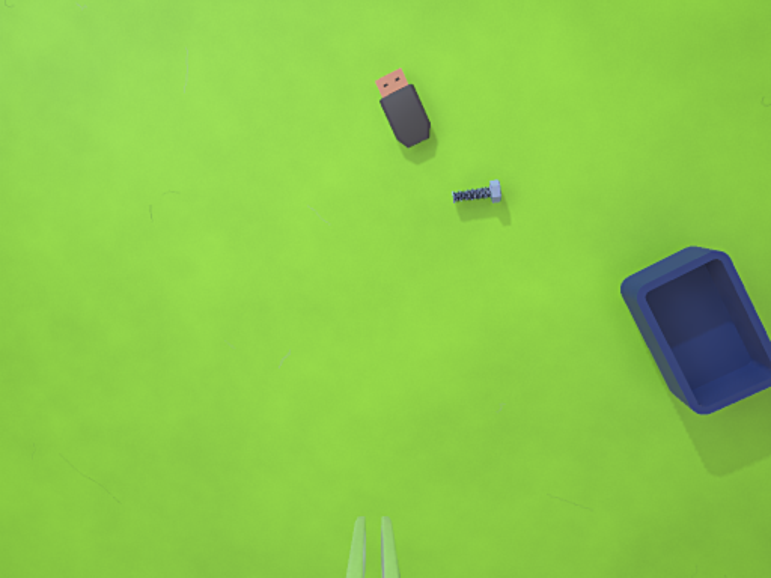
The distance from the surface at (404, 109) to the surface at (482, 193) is 6cm.
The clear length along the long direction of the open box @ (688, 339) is 6cm.
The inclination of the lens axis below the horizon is 80 degrees.
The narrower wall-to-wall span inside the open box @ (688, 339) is 4cm.
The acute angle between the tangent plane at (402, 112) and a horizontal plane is 0 degrees.
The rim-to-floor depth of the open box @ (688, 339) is 2cm.
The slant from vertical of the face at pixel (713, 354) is 90 degrees.
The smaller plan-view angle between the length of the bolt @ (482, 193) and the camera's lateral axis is 8 degrees.
